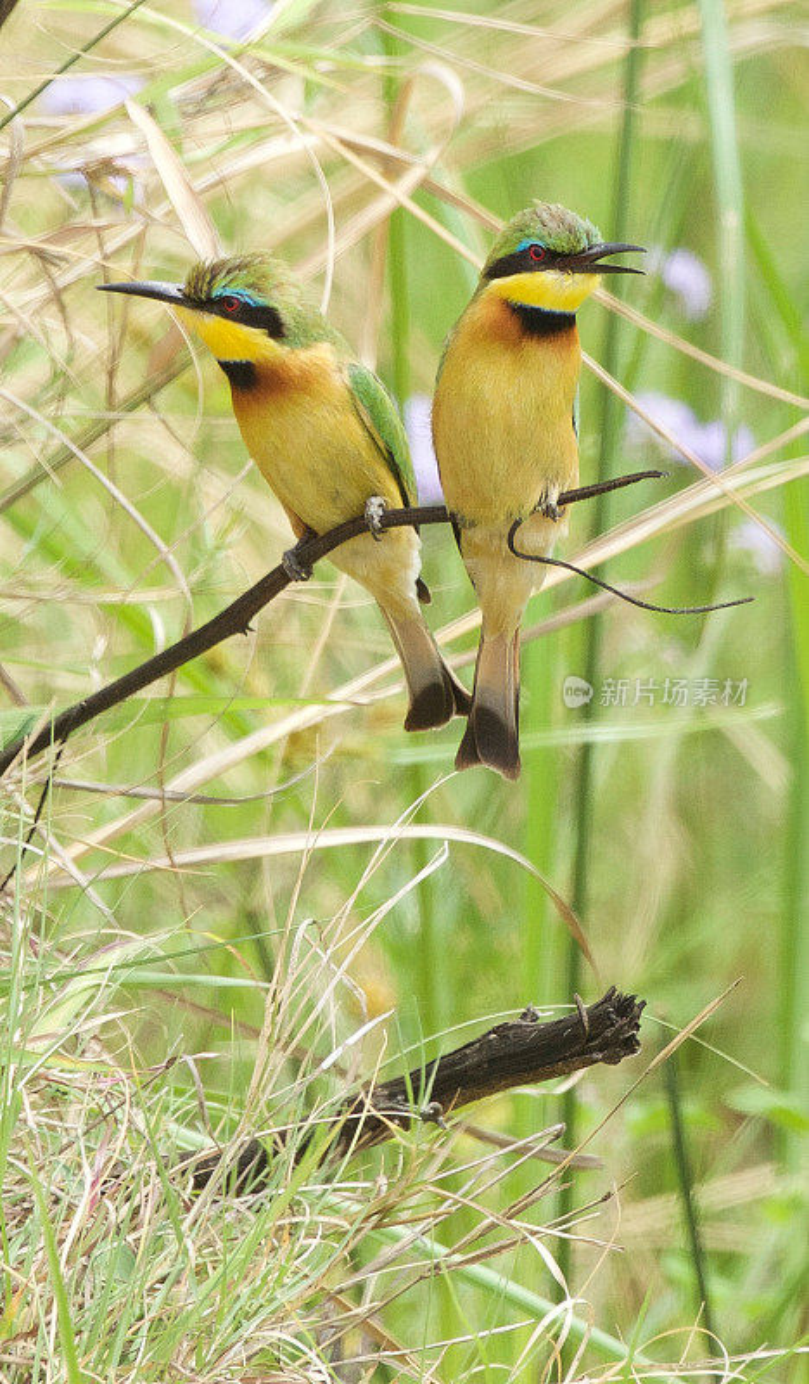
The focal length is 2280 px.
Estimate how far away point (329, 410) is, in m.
0.570
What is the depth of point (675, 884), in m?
0.822
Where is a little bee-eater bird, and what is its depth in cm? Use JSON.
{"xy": [515, 436], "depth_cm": 56.4}
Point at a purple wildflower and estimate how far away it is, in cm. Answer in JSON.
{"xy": [687, 433], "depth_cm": 72.5}
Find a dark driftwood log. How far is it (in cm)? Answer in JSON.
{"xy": [446, 1087], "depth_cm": 53.1}
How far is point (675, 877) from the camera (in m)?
0.822
